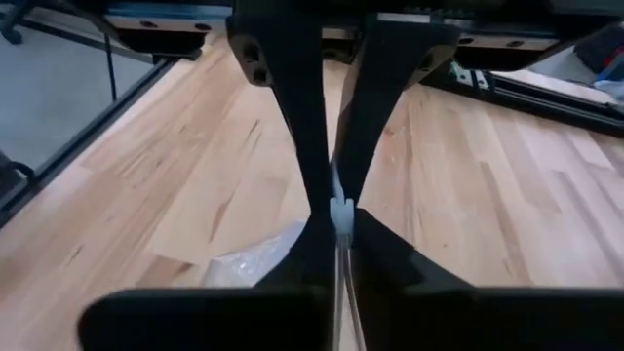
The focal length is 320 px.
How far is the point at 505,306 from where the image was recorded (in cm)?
3.4

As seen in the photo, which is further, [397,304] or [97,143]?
[97,143]

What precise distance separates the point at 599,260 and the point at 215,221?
0.375 m

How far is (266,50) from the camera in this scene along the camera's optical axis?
10.0 centimetres

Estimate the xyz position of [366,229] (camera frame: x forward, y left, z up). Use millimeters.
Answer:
(87, -15, -15)

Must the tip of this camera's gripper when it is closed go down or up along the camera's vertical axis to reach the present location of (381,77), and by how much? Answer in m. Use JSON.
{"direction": "up", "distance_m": 0.050}

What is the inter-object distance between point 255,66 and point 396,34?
0.173 feet

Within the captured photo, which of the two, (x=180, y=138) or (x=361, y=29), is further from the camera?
(x=180, y=138)

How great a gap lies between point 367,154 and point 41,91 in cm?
171.4

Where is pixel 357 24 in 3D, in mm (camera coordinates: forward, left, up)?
(107, -15, 50)

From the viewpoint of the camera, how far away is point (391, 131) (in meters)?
0.403

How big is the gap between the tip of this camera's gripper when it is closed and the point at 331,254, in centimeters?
3.7

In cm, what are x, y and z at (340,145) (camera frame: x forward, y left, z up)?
(11.2, -1.0, 1.0)

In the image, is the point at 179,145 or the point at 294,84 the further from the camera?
the point at 179,145

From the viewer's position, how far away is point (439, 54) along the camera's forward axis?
0.106 metres

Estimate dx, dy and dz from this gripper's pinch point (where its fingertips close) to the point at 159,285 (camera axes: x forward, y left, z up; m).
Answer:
(0.107, 0.115, -0.058)

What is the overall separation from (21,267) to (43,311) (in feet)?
0.124

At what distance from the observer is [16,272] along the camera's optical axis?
0.671 feet

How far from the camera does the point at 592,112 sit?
526mm

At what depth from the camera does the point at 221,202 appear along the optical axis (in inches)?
10.86

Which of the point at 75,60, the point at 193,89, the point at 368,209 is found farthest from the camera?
the point at 75,60

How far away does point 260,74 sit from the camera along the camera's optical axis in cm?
12.9

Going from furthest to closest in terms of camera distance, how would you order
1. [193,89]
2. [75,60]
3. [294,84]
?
[75,60]
[193,89]
[294,84]

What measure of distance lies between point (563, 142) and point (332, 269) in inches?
21.58

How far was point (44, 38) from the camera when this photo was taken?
5.180 feet

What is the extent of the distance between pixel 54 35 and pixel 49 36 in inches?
0.90

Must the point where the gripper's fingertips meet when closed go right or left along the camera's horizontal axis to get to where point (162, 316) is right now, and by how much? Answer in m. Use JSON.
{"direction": "left", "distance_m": 0.027}
